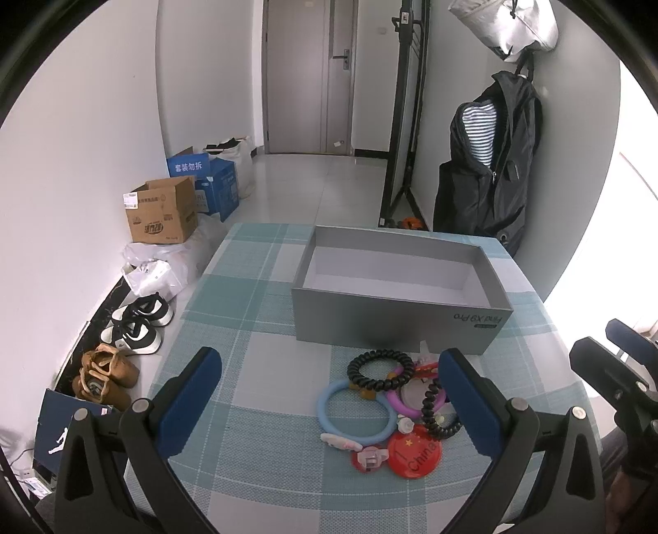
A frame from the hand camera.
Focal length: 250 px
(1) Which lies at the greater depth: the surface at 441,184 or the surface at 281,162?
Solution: It would be the surface at 281,162.
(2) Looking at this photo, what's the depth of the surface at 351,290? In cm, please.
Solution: It's roughly 26.5 cm from the lens.
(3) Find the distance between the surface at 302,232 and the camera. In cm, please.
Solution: Close to 35.4 cm.
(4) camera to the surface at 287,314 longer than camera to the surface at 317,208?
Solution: no
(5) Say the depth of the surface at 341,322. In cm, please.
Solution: It's roughly 19.4 cm from the lens.
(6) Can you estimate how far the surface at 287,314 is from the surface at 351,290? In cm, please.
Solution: Around 7.1 cm.
